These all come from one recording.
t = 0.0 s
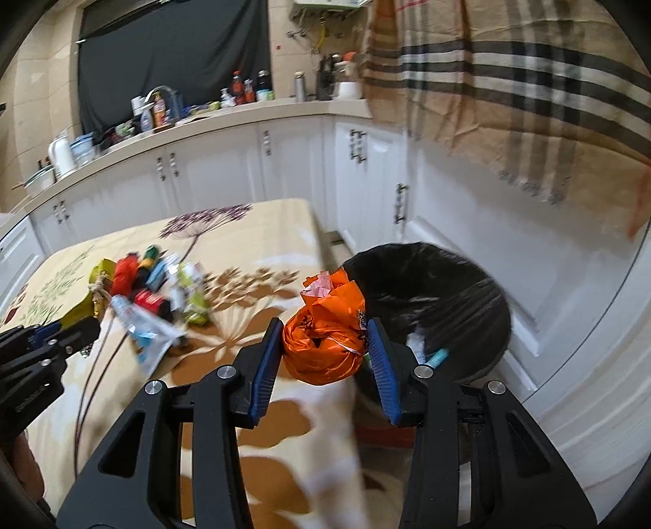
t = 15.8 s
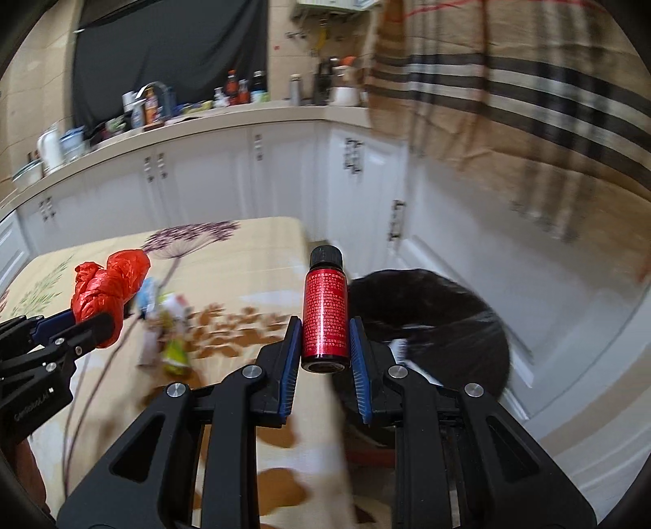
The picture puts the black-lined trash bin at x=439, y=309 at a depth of 39.8 cm.
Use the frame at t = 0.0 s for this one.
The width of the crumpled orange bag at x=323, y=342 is 3.7 cm.
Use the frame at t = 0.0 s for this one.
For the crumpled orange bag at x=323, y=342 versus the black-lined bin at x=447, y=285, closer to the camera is the crumpled orange bag.
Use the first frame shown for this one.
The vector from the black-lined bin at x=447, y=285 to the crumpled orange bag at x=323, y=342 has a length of 37.3 cm.
